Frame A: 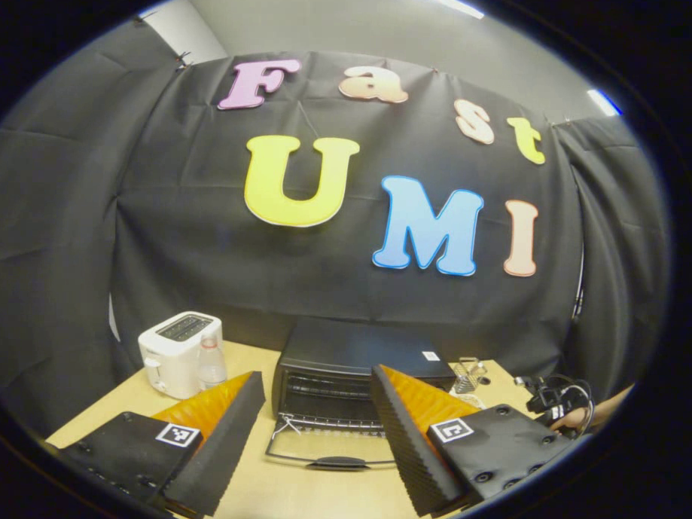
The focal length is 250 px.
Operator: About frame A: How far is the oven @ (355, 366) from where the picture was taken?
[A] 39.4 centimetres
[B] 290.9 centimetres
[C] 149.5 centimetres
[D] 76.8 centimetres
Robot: [A]
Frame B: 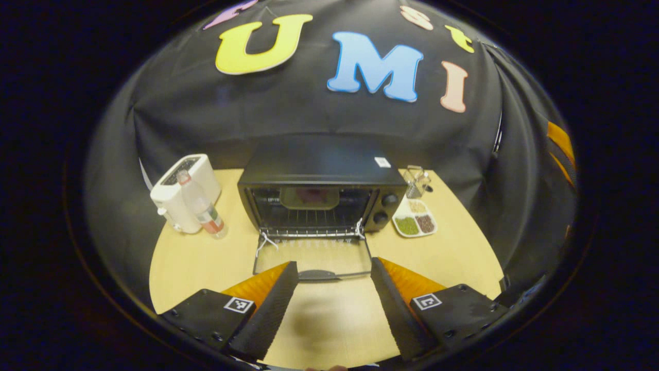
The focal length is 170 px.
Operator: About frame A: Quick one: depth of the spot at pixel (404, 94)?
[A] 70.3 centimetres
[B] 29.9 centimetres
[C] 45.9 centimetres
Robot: [A]
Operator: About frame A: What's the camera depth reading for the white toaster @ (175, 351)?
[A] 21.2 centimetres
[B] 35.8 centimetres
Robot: [B]
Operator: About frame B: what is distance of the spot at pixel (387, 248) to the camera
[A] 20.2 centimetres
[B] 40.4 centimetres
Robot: [B]
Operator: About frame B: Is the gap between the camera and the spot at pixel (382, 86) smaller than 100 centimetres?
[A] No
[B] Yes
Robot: [B]
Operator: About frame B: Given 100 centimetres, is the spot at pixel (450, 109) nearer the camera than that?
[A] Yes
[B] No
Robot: [A]
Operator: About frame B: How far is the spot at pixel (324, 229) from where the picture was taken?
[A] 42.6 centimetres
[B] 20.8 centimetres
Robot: [A]
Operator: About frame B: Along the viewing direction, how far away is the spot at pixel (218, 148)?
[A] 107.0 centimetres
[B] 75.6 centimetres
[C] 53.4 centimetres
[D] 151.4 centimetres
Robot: [C]
